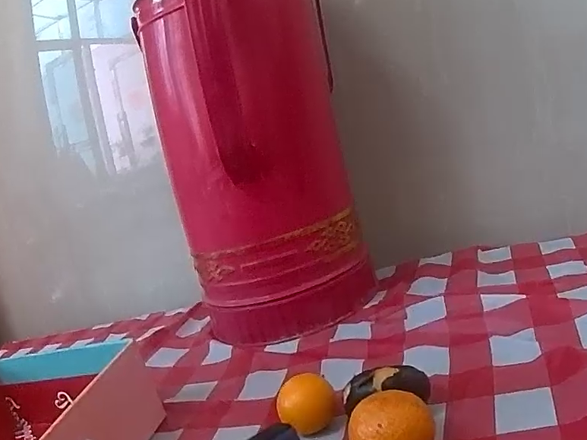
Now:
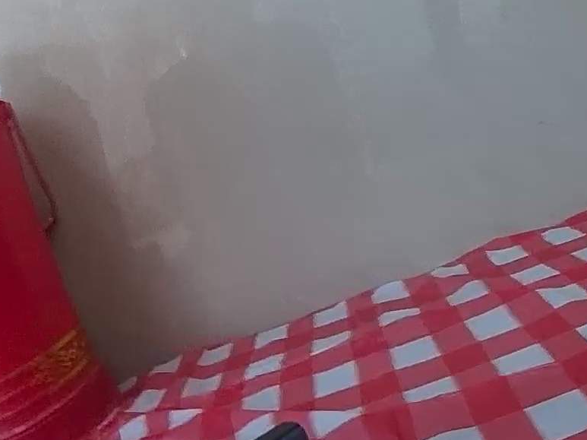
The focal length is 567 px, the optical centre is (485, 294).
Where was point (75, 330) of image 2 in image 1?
[350, 206]
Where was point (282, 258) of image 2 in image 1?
[565, 172]
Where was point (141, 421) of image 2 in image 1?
[437, 301]
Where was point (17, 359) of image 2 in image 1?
[293, 222]
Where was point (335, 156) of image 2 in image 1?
out of view
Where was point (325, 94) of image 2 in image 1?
out of view
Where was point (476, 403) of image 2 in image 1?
out of view
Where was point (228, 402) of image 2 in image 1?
[541, 292]
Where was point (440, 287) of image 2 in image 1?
out of view
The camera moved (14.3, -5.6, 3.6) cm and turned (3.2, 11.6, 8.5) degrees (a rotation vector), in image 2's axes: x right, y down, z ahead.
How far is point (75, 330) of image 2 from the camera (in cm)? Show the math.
In image 1: (350, 206)
Lens distortion: too large to triangulate
Depth ≈ 39.1 cm
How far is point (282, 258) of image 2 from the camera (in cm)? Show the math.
In image 1: (565, 172)
Lens distortion: too large to triangulate
Depth ≈ 50.5 cm
